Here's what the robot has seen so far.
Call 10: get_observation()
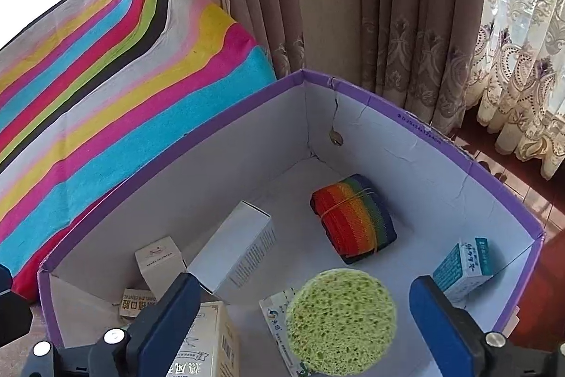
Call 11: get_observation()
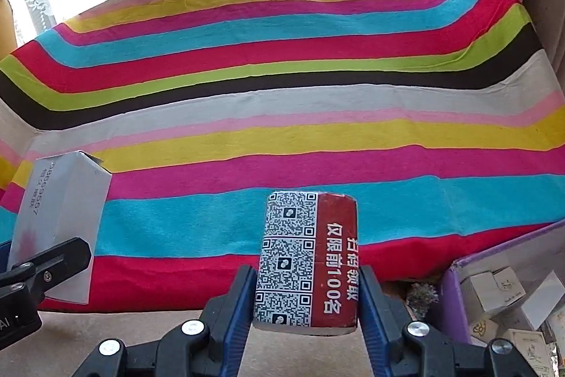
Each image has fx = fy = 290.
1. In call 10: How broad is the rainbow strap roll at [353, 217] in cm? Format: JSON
{"value_cm": 6.3}
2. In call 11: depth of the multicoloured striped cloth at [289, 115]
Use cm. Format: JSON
{"value_cm": 32.3}
